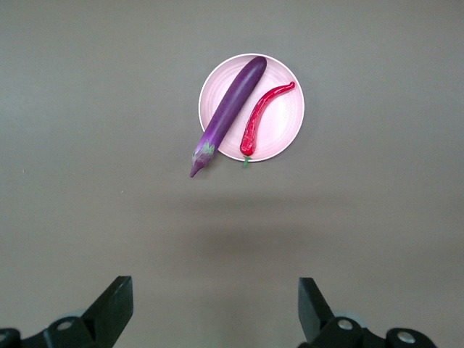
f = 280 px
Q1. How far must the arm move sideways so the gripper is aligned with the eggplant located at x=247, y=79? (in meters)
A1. 0.033 meters to the right

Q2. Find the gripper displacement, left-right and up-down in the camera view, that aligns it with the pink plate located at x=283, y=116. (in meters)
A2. 0.102 meters to the right, 0.144 meters up

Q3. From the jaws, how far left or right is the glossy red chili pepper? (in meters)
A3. 0.037 meters to the right

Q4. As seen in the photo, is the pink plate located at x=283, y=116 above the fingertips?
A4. yes

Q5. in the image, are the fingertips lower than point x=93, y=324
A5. no

